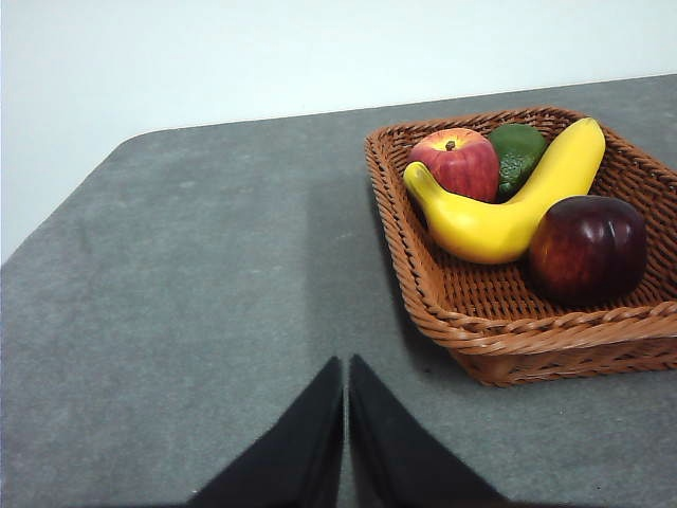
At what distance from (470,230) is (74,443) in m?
0.25

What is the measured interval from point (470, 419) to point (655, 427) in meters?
0.09

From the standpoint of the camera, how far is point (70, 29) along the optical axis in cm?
62.0

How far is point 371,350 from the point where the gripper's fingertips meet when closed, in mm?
168

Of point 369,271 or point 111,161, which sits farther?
point 111,161

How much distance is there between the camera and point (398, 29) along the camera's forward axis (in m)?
0.65

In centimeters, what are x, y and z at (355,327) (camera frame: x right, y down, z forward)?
(0.6, 4.7, 30.7)

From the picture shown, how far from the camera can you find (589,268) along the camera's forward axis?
263 mm

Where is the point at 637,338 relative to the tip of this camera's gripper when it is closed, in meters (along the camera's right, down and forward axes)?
(0.121, 0.005, 0.080)

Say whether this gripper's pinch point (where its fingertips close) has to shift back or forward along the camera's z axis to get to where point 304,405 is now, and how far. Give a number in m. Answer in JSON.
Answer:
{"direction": "back", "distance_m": 0.028}

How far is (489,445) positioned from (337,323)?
12.0 cm

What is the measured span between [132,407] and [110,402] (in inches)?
0.60

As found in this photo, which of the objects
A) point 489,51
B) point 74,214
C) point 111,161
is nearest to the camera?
point 74,214

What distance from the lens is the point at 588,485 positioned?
0.689 feet

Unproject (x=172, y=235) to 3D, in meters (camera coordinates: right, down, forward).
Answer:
(-0.156, -0.017, 0.432)

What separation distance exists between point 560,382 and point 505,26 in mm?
562

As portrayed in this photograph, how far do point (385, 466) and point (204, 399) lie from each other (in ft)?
0.71

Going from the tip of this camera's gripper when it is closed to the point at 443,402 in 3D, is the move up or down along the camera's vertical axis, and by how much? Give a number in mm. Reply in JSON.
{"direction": "down", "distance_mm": 48}

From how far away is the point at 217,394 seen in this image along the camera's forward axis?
0.890ft

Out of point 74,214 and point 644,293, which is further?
point 74,214

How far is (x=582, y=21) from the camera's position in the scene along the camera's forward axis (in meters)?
0.66

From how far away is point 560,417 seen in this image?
240mm

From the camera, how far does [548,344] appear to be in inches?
8.02

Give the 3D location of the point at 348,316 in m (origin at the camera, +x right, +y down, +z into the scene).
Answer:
(0.001, 0.041, 0.317)

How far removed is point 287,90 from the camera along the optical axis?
682mm

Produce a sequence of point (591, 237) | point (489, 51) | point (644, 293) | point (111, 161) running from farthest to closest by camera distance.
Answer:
1. point (489, 51)
2. point (111, 161)
3. point (644, 293)
4. point (591, 237)

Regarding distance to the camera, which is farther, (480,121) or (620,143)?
(480,121)
